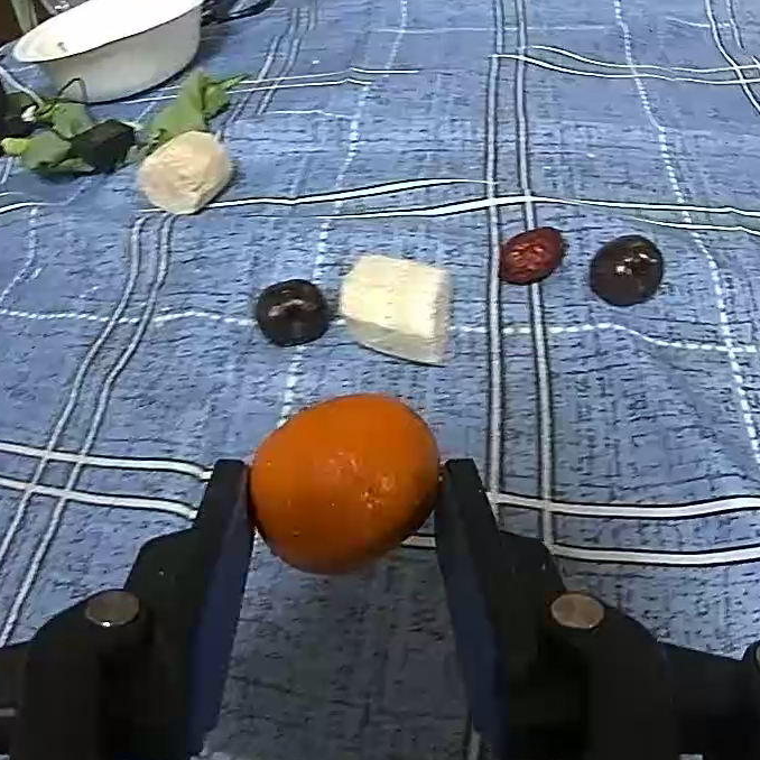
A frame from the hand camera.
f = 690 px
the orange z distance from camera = 0.102m
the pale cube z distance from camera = 0.223m
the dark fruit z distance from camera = 0.243m
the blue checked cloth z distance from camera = 0.231m
